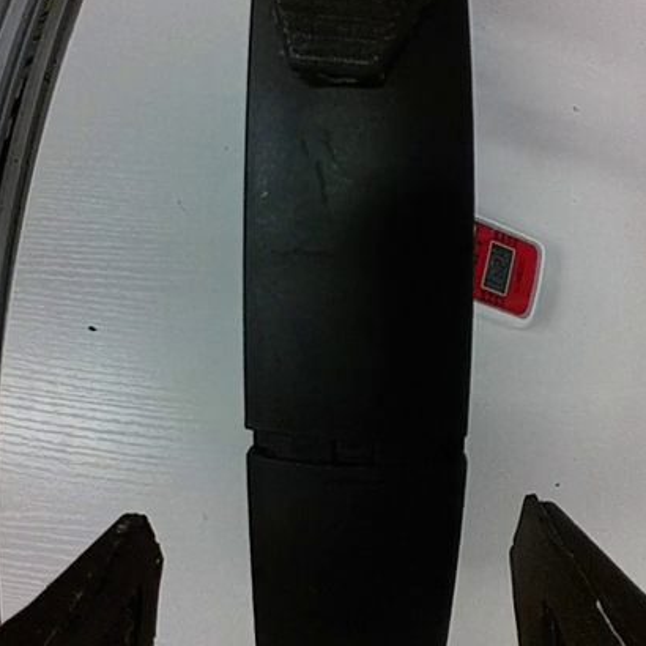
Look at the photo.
Input: After a quarter turn clockwise, is the remote control at (355, 285) below or above the white remote at (504, 273)?
Output: Above
Input: To slide the white remote at (504, 273) away from the remote control at (355, 285), which way do I push it, left or right, from the camera's view?
Output: Right
Input: If someone denied that the white remote at (504, 273) is farther from the camera than the remote control at (355, 285), would they be wrong or right?
Output: Wrong
